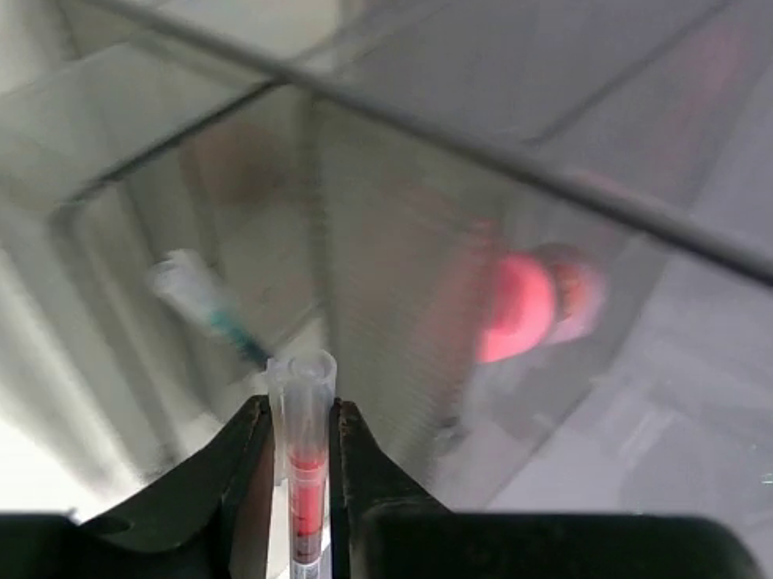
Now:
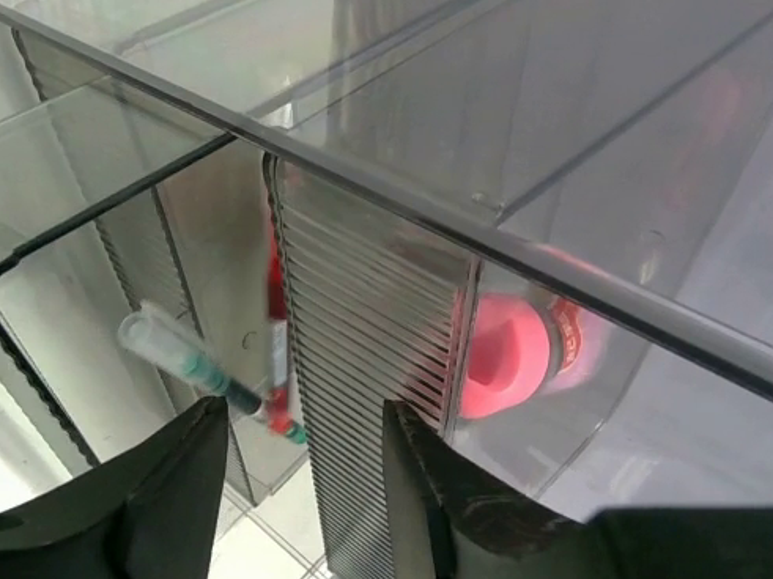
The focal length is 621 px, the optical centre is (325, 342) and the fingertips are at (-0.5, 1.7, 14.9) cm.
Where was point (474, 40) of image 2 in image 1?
out of view
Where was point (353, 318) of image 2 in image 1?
[383, 258]
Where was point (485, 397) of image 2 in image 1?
[496, 341]
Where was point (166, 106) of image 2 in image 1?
[204, 58]
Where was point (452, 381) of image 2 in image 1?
[474, 317]
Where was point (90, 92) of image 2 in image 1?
[128, 47]
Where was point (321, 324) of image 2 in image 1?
[354, 264]
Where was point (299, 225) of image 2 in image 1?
[337, 168]
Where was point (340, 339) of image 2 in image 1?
[371, 278]
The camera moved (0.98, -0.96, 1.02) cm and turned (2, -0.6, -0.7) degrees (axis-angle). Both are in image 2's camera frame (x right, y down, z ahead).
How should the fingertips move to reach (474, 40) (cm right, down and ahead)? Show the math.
Match in image 1: out of view, so can't triangulate
Depth by eye ≈ 14.8 cm
Right of the camera = (x - centre x) × depth / focal length = (474 - 325) × 14.8 / 621 = 3.6 cm
Down from the camera = (y - centre y) × depth / focal length = (40 - 342) × 14.8 / 621 = -7.2 cm
From the fingertips = (right, down, depth) - fingertips = (3.6, -7.2, 14.8) - (-0.5, 1.7, 14.9) = (4.1, -8.9, -0.1) cm
Between the fingers? no
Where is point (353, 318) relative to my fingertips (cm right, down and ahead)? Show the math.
Match in image 1: (383, 258)
Lens distortion: small
Corrected for the turn = (383, 258) rotated by (-2, 0.6, 0.7) degrees = (390, 281)
Parallax in x = 390 - 353 = 37 px
Pixels from centre = 390 - 325 = 65 px
Depth = (focal length × move right - pixels from centre × move ahead) / parallax = (621 × 0.98 - 65 × 1.02) / 37 = (608.58 - 66.3) / 37 = 542.28 / 37 = 14.7 cm
Right of the camera = (x - centre x) × depth / focal length = (353 - 325) × 14.7 / 621 = 0.7 cm
Down from the camera = (y - centre y) × depth / focal length = (318 - 342) × 14.7 / 621 = -0.6 cm
From the fingertips = (right, down, depth) - fingertips = (0.7, -0.6, 14.7) - (-0.5, 1.7, 14.9) = (1.2, -2.3, -0.2) cm
Between the fingers? no
